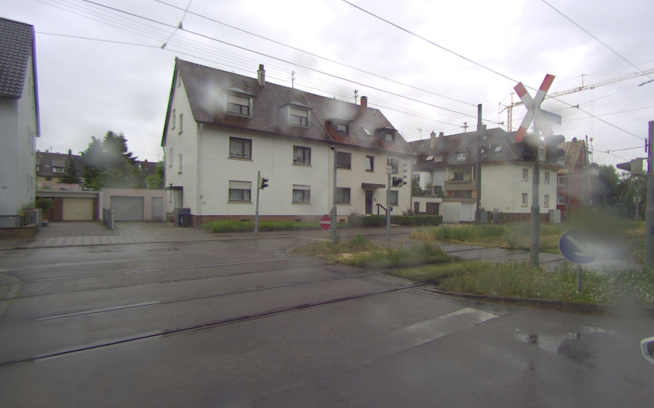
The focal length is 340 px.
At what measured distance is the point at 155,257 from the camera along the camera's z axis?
9056 millimetres

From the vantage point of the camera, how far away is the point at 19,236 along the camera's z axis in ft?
45.2

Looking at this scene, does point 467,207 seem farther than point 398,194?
Yes

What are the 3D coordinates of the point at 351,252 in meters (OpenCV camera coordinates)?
(0.77, 1.44, 10.50)

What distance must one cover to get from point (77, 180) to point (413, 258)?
7975 cm

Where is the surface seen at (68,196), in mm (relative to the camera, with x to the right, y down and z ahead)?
(-23365, -695, 30853)

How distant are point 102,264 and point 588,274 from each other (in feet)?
35.0

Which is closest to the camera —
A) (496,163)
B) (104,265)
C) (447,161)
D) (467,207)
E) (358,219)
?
(104,265)

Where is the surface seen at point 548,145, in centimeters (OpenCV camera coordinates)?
(427, -109, 654)

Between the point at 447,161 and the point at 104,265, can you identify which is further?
the point at 447,161

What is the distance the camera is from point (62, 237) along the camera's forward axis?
13.7 m

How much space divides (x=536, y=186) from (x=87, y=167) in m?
69.7

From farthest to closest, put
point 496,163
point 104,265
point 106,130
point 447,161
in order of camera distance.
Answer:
point 106,130 → point 447,161 → point 496,163 → point 104,265

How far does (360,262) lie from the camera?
337 inches

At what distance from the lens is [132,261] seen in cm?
848

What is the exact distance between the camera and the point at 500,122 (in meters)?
7.40

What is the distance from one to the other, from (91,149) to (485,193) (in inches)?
2525

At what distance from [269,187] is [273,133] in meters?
3.68

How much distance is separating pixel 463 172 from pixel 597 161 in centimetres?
3338

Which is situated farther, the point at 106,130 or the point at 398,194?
the point at 106,130

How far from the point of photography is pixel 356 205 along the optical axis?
2876 cm

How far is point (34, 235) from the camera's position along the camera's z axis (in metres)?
13.9

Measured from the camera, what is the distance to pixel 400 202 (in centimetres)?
3196
